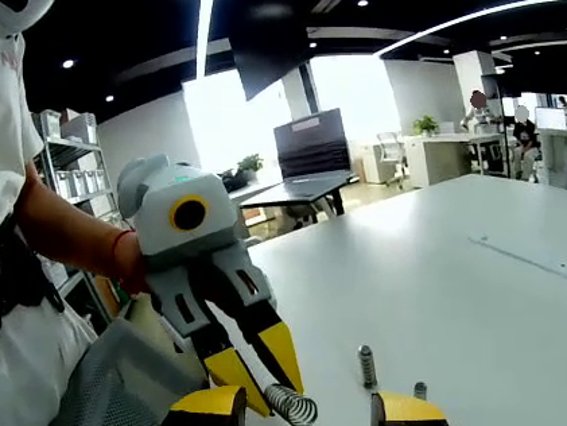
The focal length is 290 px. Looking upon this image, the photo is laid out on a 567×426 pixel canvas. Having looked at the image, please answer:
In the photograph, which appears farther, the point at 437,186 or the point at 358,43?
the point at 358,43

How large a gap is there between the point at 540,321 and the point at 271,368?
361mm

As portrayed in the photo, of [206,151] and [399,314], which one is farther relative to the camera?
[206,151]

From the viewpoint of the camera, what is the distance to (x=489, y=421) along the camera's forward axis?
16.0cm

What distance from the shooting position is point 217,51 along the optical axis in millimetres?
3486

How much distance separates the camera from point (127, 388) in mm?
242

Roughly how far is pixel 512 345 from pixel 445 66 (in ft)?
21.245

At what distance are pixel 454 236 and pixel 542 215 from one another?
11.91 inches

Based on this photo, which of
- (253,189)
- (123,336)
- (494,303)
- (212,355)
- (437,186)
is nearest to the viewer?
(212,355)

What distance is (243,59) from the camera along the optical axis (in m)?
1.138

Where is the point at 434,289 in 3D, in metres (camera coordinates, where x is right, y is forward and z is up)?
(0.242, 0.401, -0.116)

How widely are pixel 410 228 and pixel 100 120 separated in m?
4.666

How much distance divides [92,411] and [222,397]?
0.725 feet

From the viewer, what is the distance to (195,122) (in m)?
4.030

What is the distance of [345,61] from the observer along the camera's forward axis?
4491 millimetres

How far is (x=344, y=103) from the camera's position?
4.577 metres

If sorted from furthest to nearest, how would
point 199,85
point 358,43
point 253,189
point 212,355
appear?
1. point 358,43
2. point 199,85
3. point 253,189
4. point 212,355

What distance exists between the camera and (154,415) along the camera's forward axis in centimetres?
23.8

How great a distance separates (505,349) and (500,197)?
678 mm

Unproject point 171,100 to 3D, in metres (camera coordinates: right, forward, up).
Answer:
(-1.691, 3.893, 1.756)

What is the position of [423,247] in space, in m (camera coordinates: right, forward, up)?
(0.295, 0.548, -0.066)

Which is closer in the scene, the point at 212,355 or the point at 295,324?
the point at 212,355

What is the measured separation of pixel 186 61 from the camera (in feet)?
11.350
